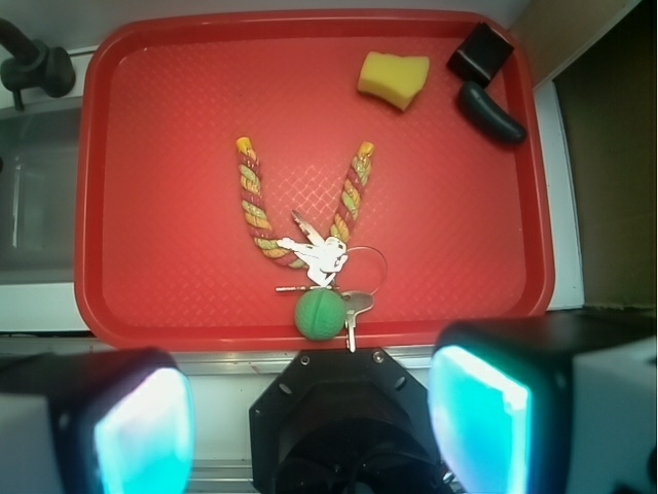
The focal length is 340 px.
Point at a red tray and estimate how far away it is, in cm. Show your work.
Position in the image: (154, 124)
Endpoints: (78, 188), (542, 173)
Size in pixels = sqrt((542 - 78)**2 + (188 - 173)**2) = 464 px
Physical size ~ 39.6 cm
Depth = focal length * physical size / size in pixels = 340 * 39.6 / 464 = 29.0 cm
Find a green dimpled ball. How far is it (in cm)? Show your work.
Position in the image: (320, 314)
Endpoints: (320, 287), (320, 340)
Size in pixels = 340 - 287 = 53 px
Physical size ~ 3.9 cm
Depth = focal length * physical size / size in pixels = 340 * 3.9 / 53 = 25.0 cm
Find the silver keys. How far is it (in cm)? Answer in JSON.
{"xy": [321, 257], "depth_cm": 27.5}
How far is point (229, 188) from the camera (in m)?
0.288
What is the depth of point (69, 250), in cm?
28.0
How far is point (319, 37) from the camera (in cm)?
30.2
